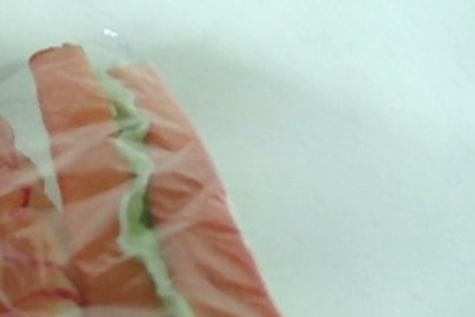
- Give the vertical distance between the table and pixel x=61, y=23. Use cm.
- roughly 0.0 cm
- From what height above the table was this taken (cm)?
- roughly 19.5 cm
